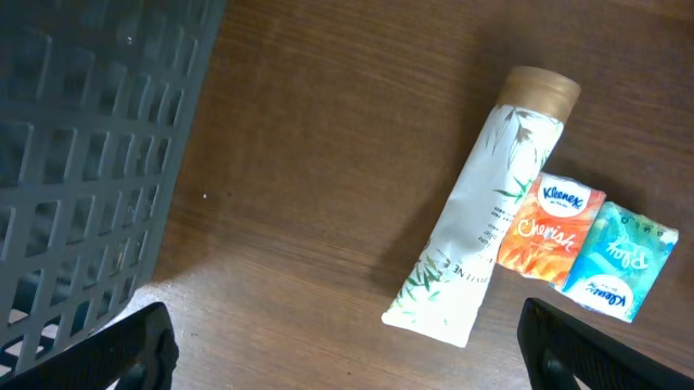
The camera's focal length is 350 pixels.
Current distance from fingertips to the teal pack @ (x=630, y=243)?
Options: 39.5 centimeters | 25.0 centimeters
25.0 centimeters

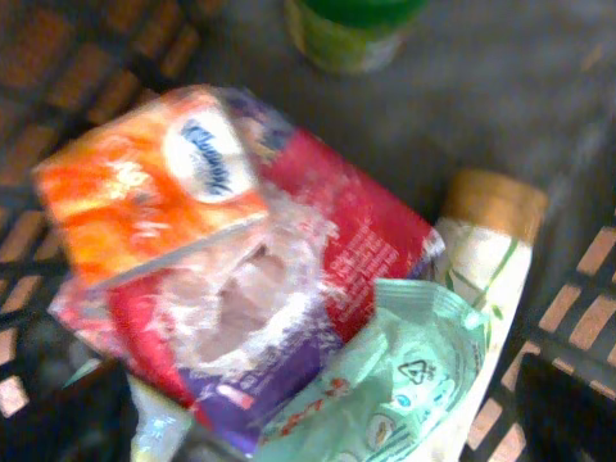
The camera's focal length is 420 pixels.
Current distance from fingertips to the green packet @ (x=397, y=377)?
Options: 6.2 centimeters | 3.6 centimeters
6.2 centimeters

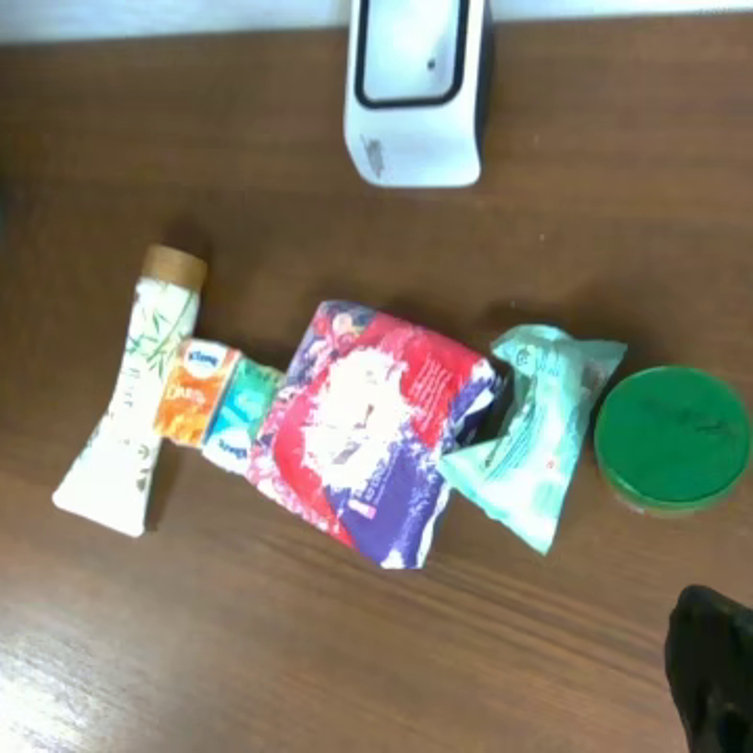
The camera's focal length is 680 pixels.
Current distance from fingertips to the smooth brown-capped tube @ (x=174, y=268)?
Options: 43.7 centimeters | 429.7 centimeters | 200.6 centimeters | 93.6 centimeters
43.7 centimeters

